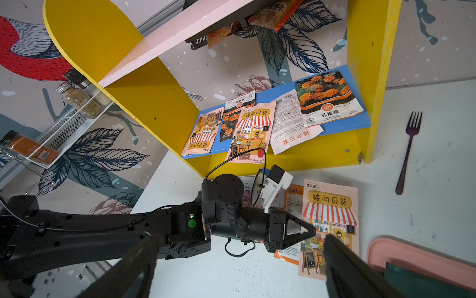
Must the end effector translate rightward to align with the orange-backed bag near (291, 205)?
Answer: Yes.
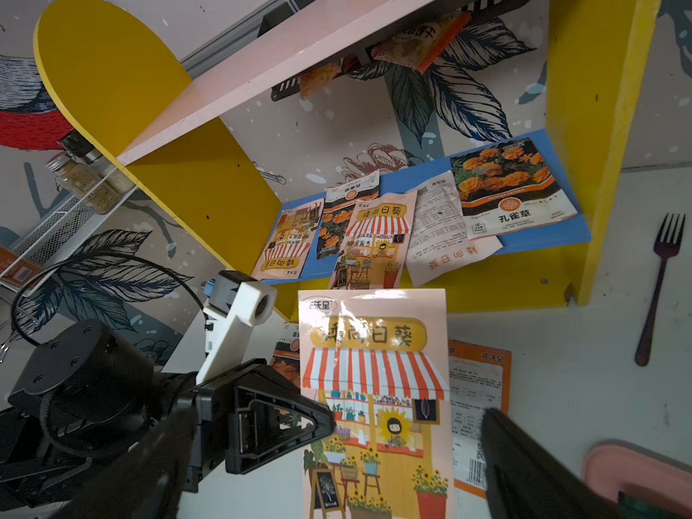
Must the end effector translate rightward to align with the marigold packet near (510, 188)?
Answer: Yes.
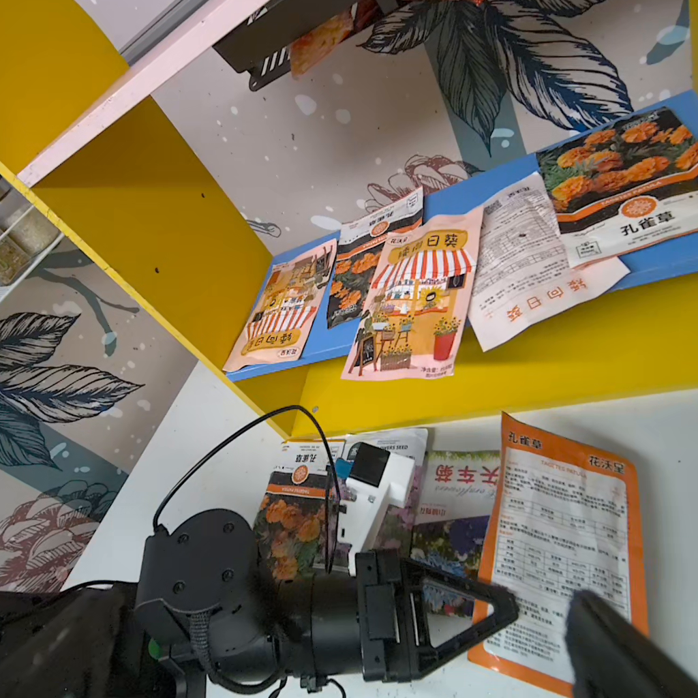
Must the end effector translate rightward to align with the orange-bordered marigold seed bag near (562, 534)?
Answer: Yes.
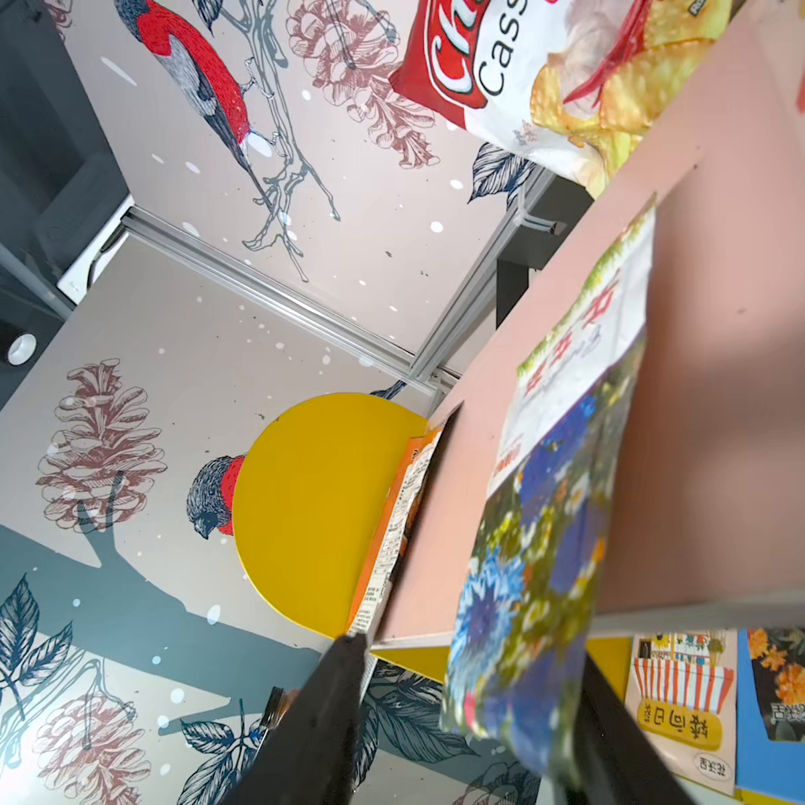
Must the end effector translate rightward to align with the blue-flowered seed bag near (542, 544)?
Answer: Yes.
